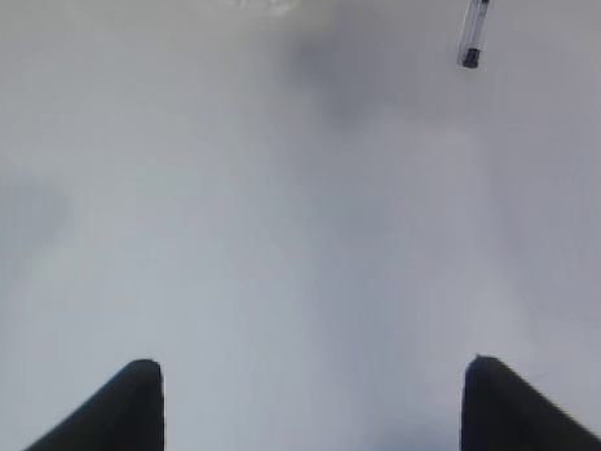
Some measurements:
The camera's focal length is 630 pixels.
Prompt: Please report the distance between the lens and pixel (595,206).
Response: 14.5 inches.

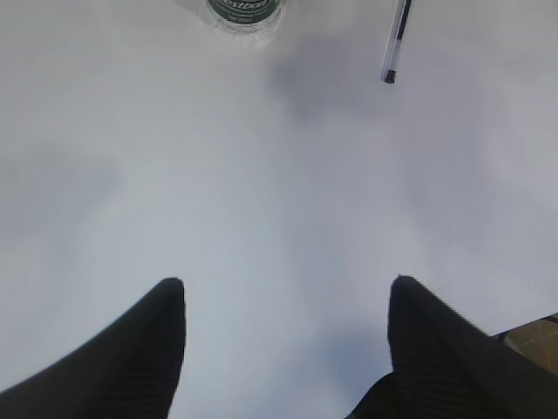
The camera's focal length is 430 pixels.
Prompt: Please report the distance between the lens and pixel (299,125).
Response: 13.8 inches.

